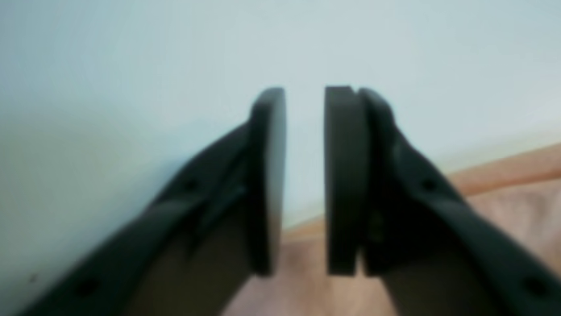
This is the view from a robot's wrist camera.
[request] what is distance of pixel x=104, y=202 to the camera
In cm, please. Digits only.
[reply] 16.9
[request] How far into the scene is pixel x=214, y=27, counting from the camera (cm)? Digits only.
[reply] 16.5
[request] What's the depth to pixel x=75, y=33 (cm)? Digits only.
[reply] 17.8
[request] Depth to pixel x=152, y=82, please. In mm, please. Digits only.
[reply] 169
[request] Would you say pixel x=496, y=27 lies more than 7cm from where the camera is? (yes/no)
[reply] yes
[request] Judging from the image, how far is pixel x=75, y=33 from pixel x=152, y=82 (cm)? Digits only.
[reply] 4.0
